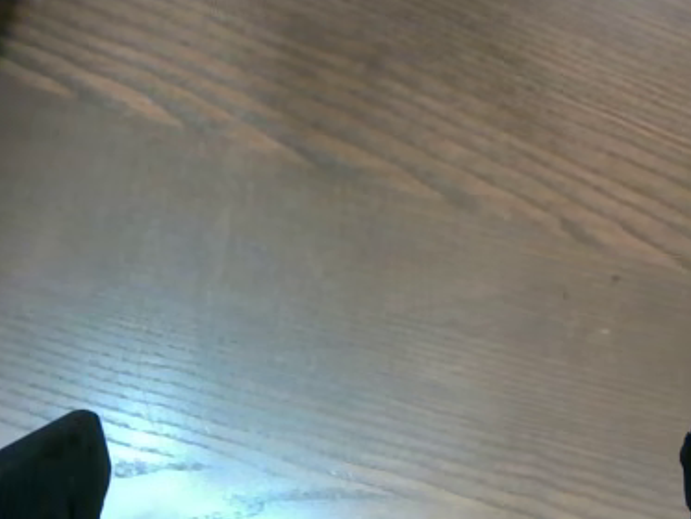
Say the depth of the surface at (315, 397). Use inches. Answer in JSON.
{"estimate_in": 14.2}
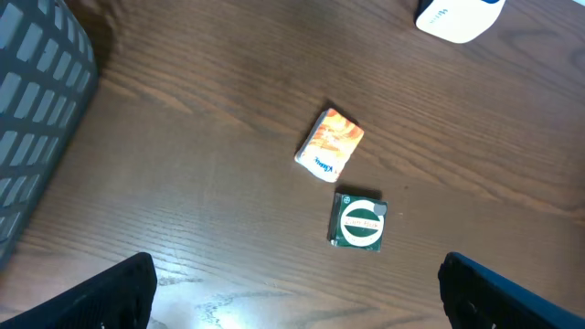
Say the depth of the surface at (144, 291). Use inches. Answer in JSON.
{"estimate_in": 3.6}
